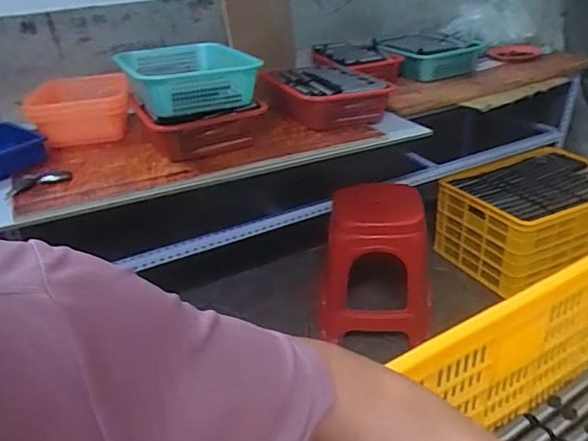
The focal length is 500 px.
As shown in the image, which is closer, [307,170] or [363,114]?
[363,114]

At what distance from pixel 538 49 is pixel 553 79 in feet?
0.898

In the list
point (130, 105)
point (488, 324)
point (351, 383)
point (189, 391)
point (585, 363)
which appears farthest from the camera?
point (130, 105)

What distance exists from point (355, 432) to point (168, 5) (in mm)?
1571

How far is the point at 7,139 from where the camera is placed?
1.232 metres

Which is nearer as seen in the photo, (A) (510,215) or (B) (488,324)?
(B) (488,324)

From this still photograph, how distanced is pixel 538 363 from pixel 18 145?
1204 millimetres

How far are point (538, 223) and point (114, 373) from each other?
1619 mm

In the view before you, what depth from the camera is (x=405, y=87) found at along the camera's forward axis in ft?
5.738

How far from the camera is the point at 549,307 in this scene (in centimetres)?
64.1

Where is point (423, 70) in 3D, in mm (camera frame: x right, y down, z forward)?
(465, -538, 1811)

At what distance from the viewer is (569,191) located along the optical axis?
1.736m

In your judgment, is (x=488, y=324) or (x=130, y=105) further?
(x=130, y=105)

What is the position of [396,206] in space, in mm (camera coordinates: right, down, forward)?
(302, -42, 1487)

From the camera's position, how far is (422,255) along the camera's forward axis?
1.434 meters

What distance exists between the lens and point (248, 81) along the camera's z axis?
1.152 meters

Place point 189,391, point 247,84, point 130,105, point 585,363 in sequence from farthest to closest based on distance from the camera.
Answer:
1. point 130,105
2. point 247,84
3. point 585,363
4. point 189,391

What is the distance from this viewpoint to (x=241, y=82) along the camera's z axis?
114.7 centimetres

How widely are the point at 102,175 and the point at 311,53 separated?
0.953m

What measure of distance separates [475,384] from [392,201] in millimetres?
911

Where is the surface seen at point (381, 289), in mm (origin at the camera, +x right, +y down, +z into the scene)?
(287, 228, 1663)

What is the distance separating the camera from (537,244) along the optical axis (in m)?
1.603

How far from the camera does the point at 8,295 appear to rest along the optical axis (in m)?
0.173
